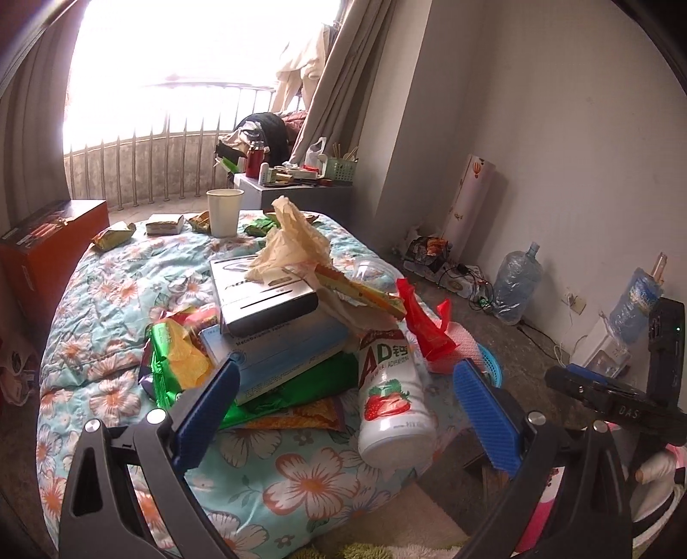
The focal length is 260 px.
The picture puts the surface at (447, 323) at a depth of 13.4 inches.
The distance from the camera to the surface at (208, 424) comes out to 2.9 inches.
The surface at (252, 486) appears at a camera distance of 6.3 inches.
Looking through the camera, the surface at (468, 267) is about 62.5 inches away.
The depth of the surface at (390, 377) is 8.6 inches.
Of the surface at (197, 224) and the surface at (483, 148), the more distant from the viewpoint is the surface at (483, 148).
